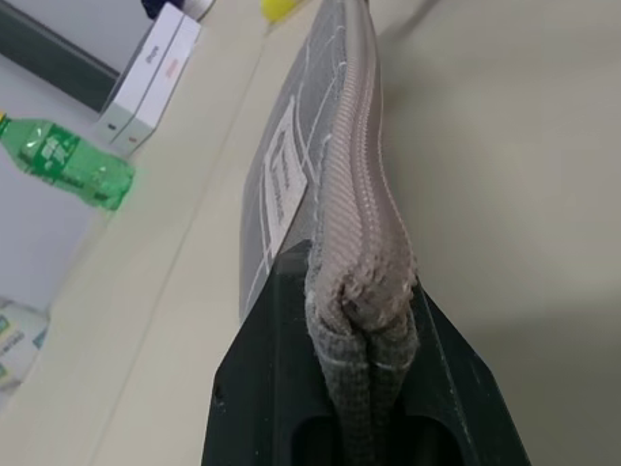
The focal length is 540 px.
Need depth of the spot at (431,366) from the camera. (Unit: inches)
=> 2.5 in
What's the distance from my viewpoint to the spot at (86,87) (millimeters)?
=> 917 mm
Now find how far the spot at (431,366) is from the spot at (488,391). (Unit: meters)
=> 0.007 m
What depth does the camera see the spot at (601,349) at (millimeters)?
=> 101 mm
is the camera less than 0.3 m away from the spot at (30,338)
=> no
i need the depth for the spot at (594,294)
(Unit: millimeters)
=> 107 mm
